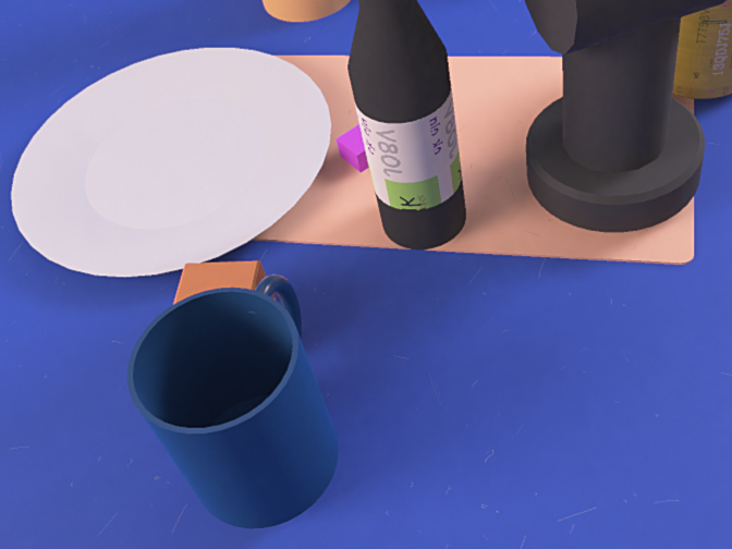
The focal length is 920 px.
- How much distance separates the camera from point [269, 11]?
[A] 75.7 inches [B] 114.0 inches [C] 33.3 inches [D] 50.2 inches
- C
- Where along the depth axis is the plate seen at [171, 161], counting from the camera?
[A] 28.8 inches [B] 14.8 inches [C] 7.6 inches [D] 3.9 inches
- A
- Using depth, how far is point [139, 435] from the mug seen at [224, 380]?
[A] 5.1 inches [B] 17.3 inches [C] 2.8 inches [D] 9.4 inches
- C
